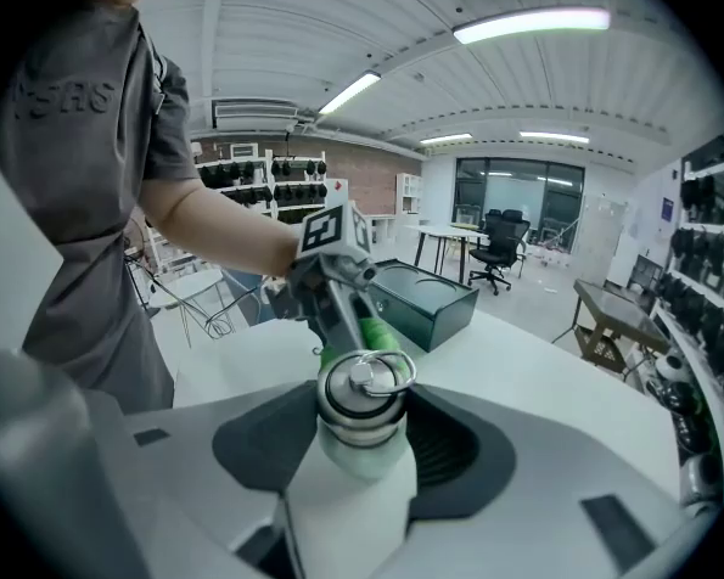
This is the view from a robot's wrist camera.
Input: Is the camera closer to the spot at 292,374 than to the spot at 359,170?
Output: yes
Input: Going by depth from the camera, is the spot at 428,249 the nearer one relative to the spot at 286,327?
Output: no
Input: Please estimate how far the spot at 252,166 lies from the spot at 475,372. Answer in m. Just the number.
Output: 3.61
Input: How far away does the spot at 475,372 sit from the point where this was shot in m? Just the number.
Output: 0.25
Input: How far is the spot at 313,207 from me, looking through this camera in m? Just the number.
Output: 3.26
